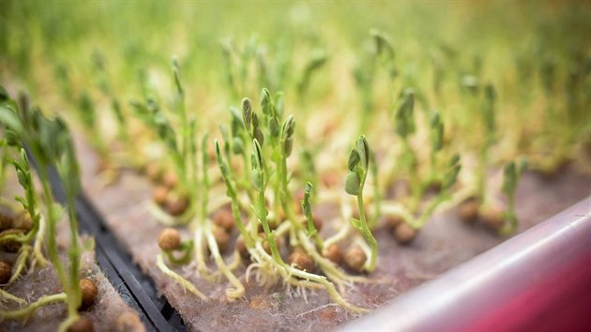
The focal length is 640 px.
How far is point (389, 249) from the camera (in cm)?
24.4
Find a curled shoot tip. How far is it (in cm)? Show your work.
Location: (288, 135)
Endpoints: (286, 157), (289, 115)
Apparent size = √((289 - 286)² + (157 - 115)²) = 42 px
Real size ≈ 1.3 cm
Distance from the camera = focal length × real size / apparent size = 640 × 1.3 / 42 = 19.8 cm
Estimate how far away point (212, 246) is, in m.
0.225
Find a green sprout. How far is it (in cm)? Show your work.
Location: (357, 190)
Endpoints: (357, 139), (369, 271)
Apparent size = √((369 - 357)² + (271 - 139)²) = 133 px
Real size ≈ 4.1 cm
Distance from the camera = focal length × real size / apparent size = 640 × 4.1 / 133 = 19.7 cm
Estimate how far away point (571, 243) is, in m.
0.189
